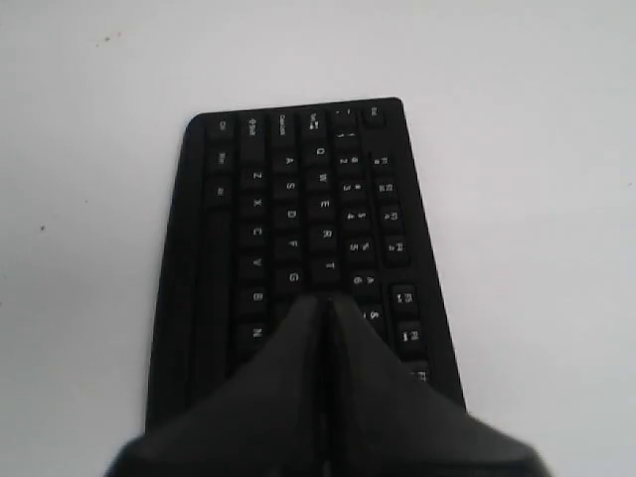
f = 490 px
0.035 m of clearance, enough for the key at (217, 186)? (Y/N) Y.
